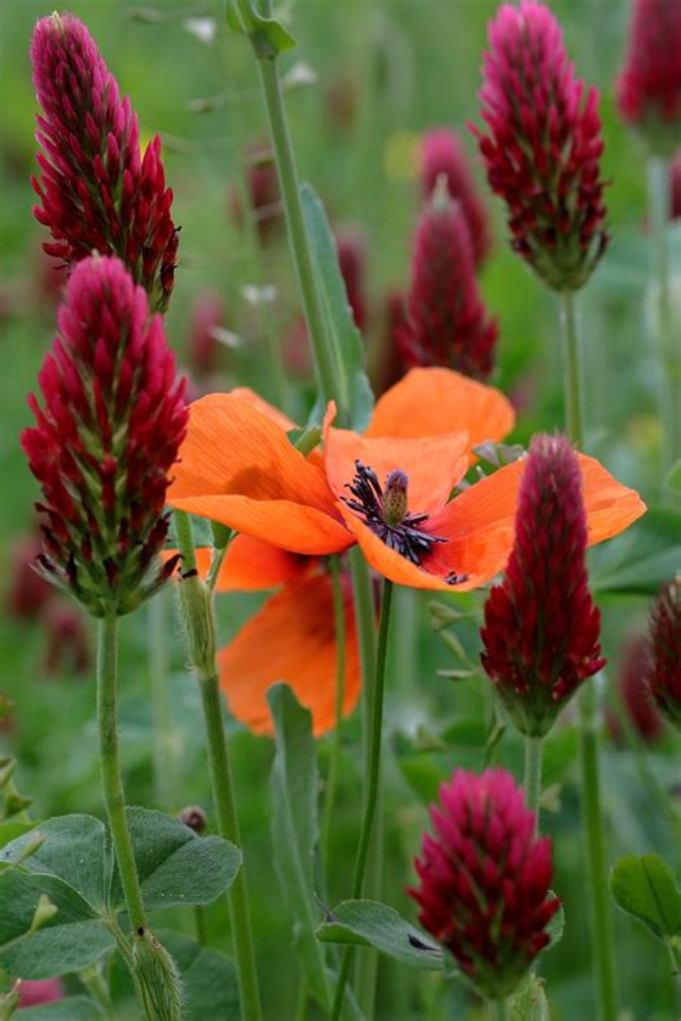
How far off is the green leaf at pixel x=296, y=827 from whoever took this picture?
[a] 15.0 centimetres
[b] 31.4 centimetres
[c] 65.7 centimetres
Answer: b
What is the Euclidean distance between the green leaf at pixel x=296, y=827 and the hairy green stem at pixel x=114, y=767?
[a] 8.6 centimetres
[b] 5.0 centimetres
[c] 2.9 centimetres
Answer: b
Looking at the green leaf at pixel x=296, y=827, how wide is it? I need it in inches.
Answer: 0.2 inches.
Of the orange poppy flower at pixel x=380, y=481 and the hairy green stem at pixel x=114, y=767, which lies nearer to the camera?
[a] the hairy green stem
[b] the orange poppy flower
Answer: a
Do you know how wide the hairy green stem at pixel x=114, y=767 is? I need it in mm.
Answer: 2 millimetres.
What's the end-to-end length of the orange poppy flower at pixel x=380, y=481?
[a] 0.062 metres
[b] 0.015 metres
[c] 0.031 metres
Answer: a
